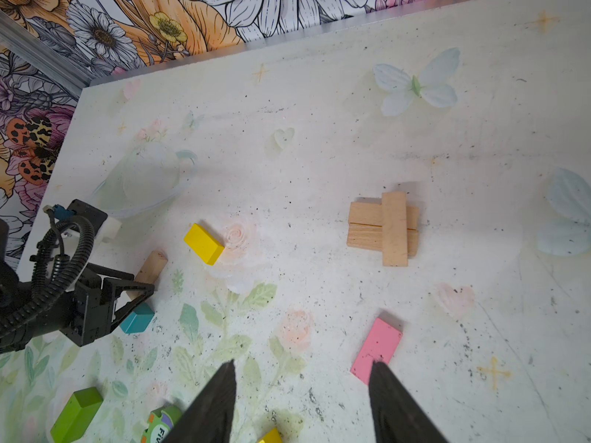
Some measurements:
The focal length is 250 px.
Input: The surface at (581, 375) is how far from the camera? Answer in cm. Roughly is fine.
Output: 20 cm from the camera.
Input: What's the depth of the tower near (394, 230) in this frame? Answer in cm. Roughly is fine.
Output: About 26 cm from the camera.
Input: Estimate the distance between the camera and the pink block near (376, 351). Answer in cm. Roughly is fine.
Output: The pink block near (376, 351) sits about 24 cm away.
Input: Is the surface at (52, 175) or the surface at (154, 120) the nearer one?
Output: The surface at (154, 120).
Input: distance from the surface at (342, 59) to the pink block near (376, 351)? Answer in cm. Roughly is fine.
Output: Estimated: 38 cm.
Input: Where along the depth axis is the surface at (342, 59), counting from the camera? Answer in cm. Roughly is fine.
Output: I'd estimate 38 cm.
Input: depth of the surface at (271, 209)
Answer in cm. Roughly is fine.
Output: Maybe 35 cm.
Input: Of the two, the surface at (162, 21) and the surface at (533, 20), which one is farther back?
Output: The surface at (162, 21).
